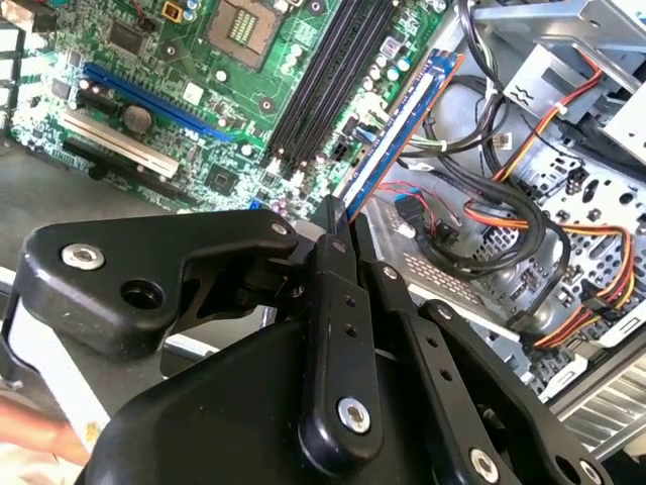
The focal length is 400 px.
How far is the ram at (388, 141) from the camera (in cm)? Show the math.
Real size ≈ 6.8 cm
Edge pixels: (345, 205), (449, 53)
Apparent size = √((449 − 345)² + (205 − 53)²) = 184 px
Depth = focal length × real size ÷ apparent size = 400 × 6.8 ÷ 184 = 14.8 cm
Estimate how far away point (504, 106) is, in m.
0.292
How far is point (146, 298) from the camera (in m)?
0.072
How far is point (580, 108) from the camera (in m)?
0.271
